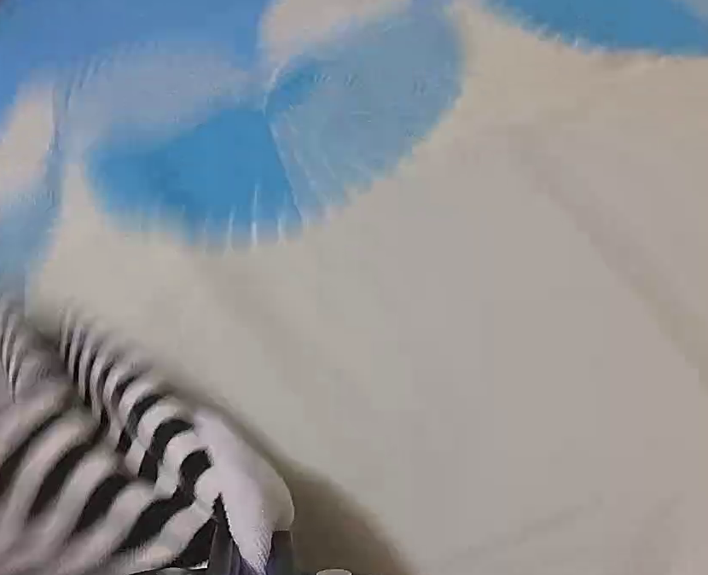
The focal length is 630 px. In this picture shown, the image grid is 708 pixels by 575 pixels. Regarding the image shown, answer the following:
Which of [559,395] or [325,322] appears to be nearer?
[559,395]

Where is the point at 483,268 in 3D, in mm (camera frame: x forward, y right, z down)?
(281, 58, -10)

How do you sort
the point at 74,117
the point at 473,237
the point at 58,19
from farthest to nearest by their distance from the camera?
the point at 58,19
the point at 74,117
the point at 473,237

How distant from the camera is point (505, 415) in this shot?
23.5 cm

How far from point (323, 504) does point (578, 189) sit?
0.190m

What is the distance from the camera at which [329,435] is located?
0.813 feet

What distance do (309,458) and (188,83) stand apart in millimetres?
321

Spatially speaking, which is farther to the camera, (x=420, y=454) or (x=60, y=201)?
(x=60, y=201)

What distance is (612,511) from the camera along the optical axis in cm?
20.2

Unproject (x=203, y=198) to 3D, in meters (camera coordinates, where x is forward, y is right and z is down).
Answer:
(0.359, -0.085, -0.053)

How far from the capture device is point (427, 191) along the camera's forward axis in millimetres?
318

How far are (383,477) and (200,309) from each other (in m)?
0.130

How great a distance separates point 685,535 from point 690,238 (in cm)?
13.5

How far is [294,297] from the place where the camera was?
296 mm

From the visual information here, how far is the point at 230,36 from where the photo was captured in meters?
0.482

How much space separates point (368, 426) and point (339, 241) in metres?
0.102

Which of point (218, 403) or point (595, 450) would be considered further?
point (218, 403)

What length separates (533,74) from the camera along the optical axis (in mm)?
358

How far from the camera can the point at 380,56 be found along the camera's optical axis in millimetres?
407

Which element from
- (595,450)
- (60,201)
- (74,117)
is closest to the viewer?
(595,450)

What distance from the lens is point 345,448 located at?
0.796 ft

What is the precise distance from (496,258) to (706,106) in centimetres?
16.9

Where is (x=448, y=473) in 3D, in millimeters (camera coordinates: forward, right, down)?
(227, 36, 67)
